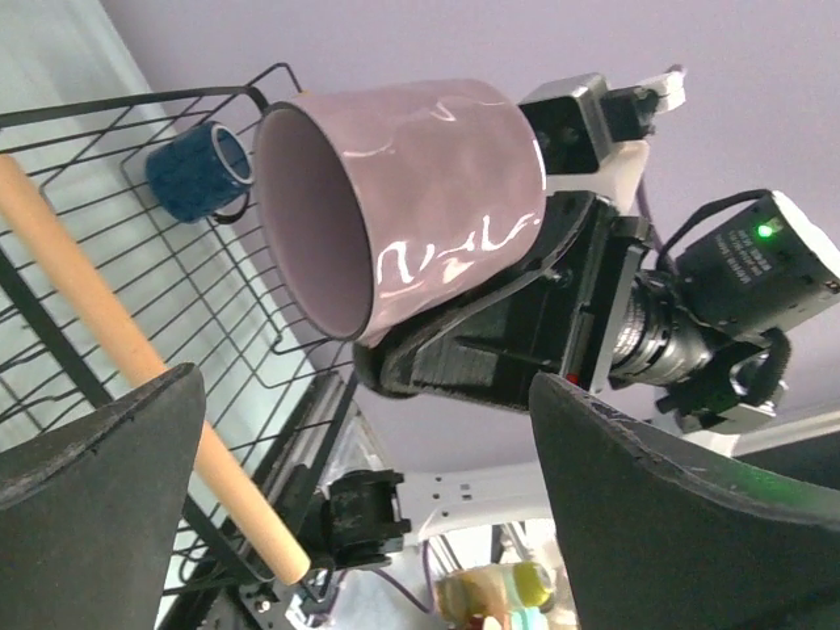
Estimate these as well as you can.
Would the dark blue cup at [198, 167] be left of centre in a horizontally flipped copy of this image?
1) no
2) yes
1)

If you had to point to where the dark blue cup at [198, 167] is, would you point right or left of centre?
1) left
2) right
1)

Of the dark blue cup at [198, 167] and the mauve cup at [400, 171], is the mauve cup at [400, 171] the one that isn't nearer the camera?
1) yes
2) no
2)

If a depth cutoff kept only the closer of the dark blue cup at [198, 167] and the mauve cup at [400, 171], would the dark blue cup at [198, 167] be cut out?
1) no
2) yes
2)

